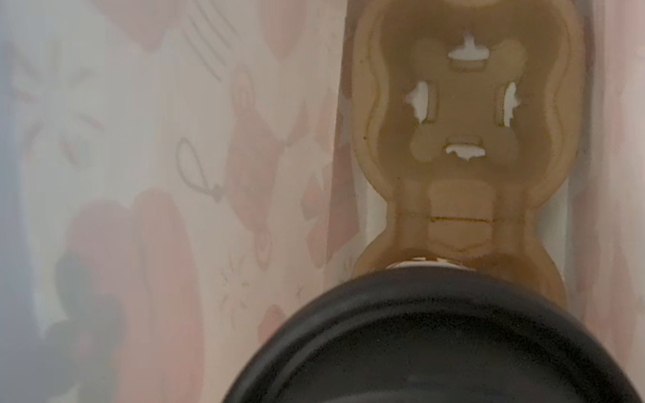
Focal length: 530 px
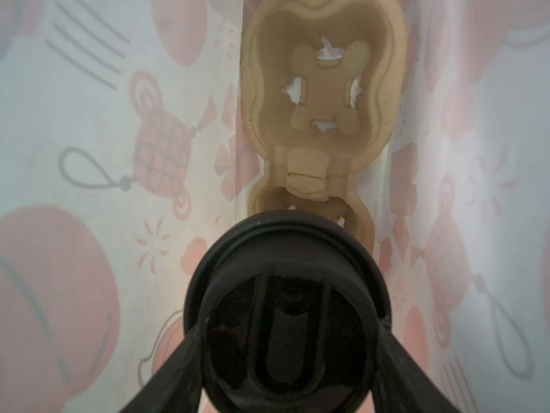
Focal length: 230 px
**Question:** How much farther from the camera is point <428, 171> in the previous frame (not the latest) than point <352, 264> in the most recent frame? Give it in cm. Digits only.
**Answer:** 16.5

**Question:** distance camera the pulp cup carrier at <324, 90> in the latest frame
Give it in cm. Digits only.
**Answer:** 17.4

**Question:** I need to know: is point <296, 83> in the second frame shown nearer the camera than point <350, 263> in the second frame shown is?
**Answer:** no

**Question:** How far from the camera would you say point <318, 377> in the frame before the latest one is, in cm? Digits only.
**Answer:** 8.3

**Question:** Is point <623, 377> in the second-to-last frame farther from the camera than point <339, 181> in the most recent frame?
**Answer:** no

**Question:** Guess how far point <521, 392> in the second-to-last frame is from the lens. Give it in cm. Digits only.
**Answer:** 7.2

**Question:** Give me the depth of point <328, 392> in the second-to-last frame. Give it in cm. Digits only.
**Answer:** 7.8

